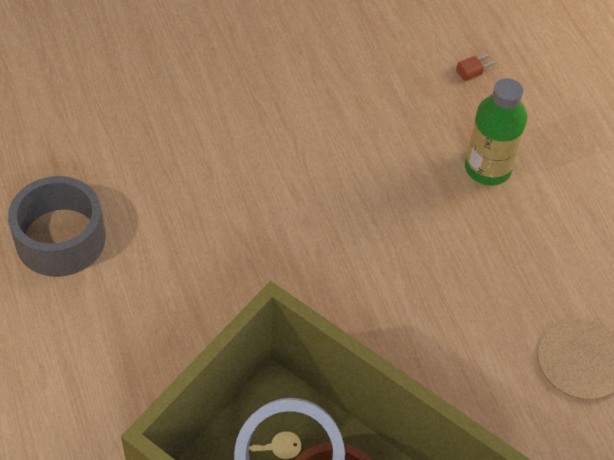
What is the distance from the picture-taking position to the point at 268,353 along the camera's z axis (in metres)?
1.185

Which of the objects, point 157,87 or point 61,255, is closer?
point 61,255

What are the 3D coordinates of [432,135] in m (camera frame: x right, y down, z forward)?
(0.142, -0.107, 1.374)

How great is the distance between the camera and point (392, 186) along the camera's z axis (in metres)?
1.331

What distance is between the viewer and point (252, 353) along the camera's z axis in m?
1.146

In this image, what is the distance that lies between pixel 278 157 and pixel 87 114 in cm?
22.4

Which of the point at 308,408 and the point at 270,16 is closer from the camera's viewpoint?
the point at 308,408

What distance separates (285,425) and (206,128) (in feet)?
1.239

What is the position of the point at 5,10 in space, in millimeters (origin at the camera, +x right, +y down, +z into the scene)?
(-362, -264, 1460)

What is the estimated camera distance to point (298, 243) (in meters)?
1.284

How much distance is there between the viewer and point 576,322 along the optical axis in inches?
48.68

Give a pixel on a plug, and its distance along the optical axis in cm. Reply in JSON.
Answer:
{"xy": [472, 67], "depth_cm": 141.3}

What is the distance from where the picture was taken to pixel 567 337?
1.226m

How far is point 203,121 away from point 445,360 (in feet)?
1.293

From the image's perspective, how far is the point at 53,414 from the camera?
116.2 centimetres

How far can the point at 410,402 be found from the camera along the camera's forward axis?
1.068 metres

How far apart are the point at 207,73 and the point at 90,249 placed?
28.8cm

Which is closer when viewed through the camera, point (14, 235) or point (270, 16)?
point (14, 235)
